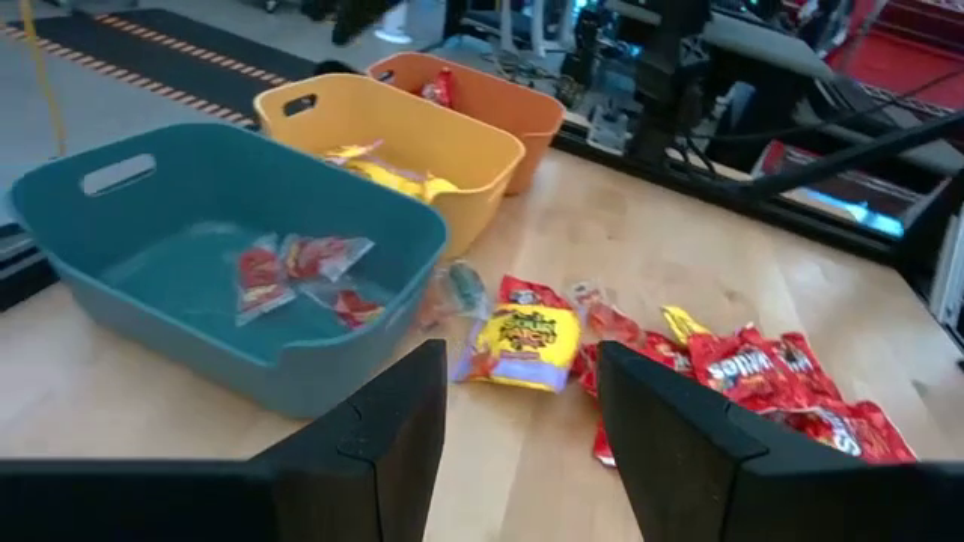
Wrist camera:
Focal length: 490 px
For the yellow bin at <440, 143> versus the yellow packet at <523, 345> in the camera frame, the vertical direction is up.
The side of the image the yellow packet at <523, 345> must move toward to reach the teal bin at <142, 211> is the left.
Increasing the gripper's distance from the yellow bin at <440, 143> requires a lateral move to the right.
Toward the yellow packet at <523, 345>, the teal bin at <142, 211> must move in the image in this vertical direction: down.
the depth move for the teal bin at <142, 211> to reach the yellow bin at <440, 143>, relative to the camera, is farther
